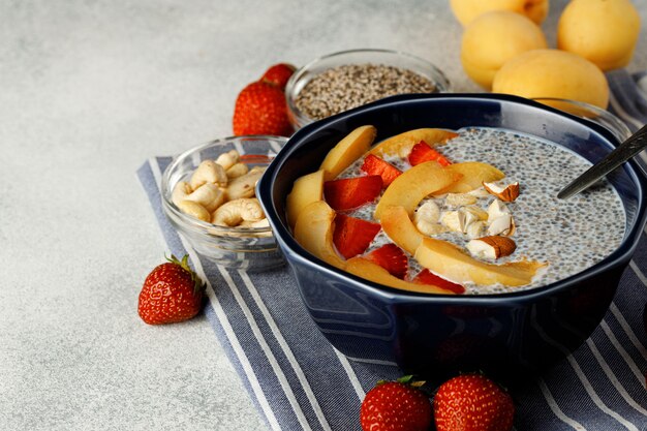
will need to grip the fresh strawberry located at (171, 293), how wide is it
Use a full sentence.
The fresh strawberry located at (171, 293) measures 3.1 cm across.
what is distance of the apricot slice in pudding located at (472, 267) to the camera
Use a full sentence.
The z-distance from the camera to the apricot slice in pudding located at (472, 267) is 58.8 cm.
Between the small glass bowl located at (356, 59) and the whole apricot located at (553, 78), which object is physically bigger? Use a full sentence.
Going by longest dimension, the larger of the whole apricot located at (553, 78) and the small glass bowl located at (356, 59) is the small glass bowl.
If you measured the longest edge of the glass bowl of chia seeds located at (358, 82) and of the apricot slice in pudding located at (472, 267), which would be greater? Use a full sentence.
Physically, out of the apricot slice in pudding located at (472, 267) and the glass bowl of chia seeds located at (358, 82), the larger is the glass bowl of chia seeds.
Which one is closer to the lens, the fresh strawberry located at (171, 293) or the small glass bowl located at (356, 59), in this image? Use a full sentence.
Depth-wise, of the fresh strawberry located at (171, 293) and the small glass bowl located at (356, 59), the nearer is the fresh strawberry.
How far away from the viewer does the glass bowl of chia seeds located at (358, 82) sit? Use a full sentence.
The glass bowl of chia seeds located at (358, 82) has a depth from the camera of 81.8 cm.
